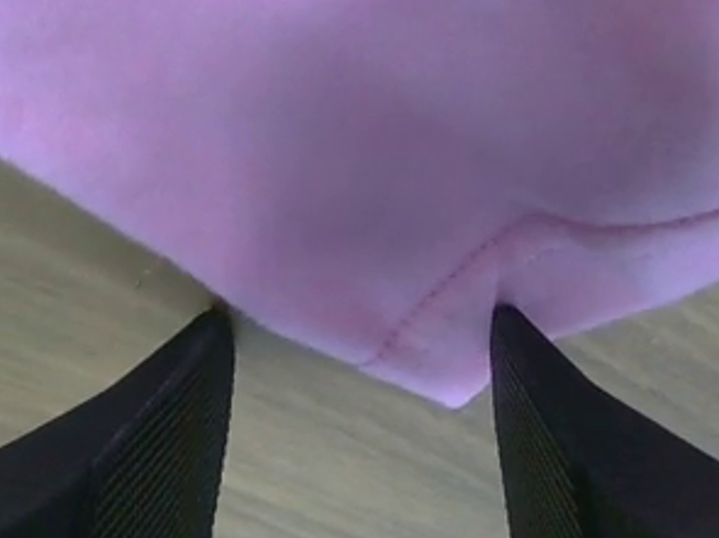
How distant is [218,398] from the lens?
0.452ft

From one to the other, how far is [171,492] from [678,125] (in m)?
0.074

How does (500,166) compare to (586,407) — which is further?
(500,166)

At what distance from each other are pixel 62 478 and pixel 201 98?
0.164 ft

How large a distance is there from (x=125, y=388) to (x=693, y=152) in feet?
0.243

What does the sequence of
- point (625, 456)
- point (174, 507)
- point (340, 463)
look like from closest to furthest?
point (625, 456)
point (174, 507)
point (340, 463)

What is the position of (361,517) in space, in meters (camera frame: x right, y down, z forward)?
(0.001, 0.050, 0.198)

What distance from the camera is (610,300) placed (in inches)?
5.56

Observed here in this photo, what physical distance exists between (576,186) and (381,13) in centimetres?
3.6

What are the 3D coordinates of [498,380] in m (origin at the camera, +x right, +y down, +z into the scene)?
(0.020, 0.016, 0.140)

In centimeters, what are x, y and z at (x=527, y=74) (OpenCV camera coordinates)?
(2.0, -2.3, 11.2)

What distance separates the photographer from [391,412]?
0.170m

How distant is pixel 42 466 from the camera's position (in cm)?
9.0

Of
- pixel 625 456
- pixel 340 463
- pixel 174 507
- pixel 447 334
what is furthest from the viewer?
pixel 340 463

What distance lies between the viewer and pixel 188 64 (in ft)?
0.371

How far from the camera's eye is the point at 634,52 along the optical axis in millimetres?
108

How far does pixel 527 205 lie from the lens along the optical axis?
0.129m

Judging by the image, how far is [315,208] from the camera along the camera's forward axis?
131 millimetres

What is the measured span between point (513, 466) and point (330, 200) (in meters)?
0.042

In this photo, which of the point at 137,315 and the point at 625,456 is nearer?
the point at 625,456

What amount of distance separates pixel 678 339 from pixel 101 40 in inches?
3.93

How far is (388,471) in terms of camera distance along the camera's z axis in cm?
18.5

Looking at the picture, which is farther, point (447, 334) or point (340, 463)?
point (340, 463)
